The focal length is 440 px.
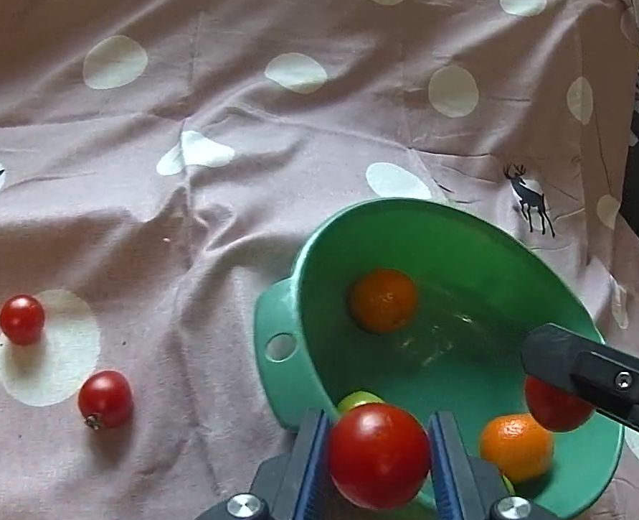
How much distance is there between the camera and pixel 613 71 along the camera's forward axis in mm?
502

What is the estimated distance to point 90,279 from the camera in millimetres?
240

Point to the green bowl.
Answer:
[305, 304]

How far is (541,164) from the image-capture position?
519 millimetres

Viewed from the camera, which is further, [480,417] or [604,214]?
[604,214]

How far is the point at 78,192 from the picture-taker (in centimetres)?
29.0

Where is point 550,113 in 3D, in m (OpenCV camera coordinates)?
(0.296, -0.205, 0.505)

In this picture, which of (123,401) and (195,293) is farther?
(195,293)

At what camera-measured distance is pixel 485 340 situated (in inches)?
11.93

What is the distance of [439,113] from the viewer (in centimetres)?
51.0

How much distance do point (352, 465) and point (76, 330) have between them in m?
0.197

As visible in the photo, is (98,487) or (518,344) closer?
(98,487)

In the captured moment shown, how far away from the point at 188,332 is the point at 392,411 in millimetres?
140

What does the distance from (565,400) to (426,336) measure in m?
0.179

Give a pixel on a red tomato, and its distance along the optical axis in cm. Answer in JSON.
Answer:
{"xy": [379, 456], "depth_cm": 10.1}

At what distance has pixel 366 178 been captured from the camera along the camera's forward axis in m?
0.414

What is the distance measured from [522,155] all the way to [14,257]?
54.7 cm

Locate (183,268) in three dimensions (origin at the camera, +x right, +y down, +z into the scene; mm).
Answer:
(-82, 4, 258)

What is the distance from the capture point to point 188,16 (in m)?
0.424
